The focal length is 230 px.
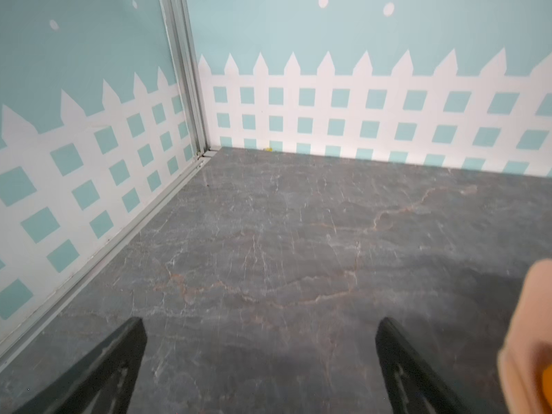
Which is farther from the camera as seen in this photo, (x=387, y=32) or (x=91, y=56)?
(x=387, y=32)

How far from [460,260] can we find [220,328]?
0.251m

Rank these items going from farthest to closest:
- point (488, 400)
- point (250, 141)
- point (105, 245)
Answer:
point (250, 141), point (105, 245), point (488, 400)

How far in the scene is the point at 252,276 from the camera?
0.788ft

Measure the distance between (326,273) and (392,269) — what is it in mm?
68

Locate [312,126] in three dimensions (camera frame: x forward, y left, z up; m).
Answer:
(0.461, -0.071, 0.149)

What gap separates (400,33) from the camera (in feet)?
1.178

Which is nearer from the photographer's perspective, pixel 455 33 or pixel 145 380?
pixel 145 380

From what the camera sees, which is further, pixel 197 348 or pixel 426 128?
pixel 426 128

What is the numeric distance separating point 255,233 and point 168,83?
31.9cm

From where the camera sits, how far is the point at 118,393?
0.072m

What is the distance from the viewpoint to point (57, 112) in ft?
0.786

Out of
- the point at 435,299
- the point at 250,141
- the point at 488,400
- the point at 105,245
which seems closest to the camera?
the point at 488,400

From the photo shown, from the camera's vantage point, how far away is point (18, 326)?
220mm

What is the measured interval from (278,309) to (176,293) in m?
0.101

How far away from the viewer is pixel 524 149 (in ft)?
1.348

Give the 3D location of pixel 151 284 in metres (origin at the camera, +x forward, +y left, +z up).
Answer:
(0.230, 0.128, -0.074)

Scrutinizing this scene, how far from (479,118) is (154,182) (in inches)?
22.07

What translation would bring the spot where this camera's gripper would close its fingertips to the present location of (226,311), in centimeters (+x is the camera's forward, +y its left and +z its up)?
(11.5, 3.7, -4.1)

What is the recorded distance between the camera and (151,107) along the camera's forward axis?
0.374 metres

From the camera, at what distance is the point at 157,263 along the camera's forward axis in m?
0.250

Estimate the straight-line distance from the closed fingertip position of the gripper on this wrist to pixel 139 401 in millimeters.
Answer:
135

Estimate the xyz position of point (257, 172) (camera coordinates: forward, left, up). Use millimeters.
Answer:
(401, 34, 57)

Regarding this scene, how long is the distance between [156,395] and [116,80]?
35.2 centimetres

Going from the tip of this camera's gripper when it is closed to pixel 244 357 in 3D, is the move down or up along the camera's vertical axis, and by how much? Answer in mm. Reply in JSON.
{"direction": "down", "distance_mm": 62}

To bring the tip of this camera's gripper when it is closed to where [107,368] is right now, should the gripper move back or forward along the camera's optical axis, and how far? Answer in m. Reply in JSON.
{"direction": "back", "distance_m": 0.031}

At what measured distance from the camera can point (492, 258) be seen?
0.860 ft
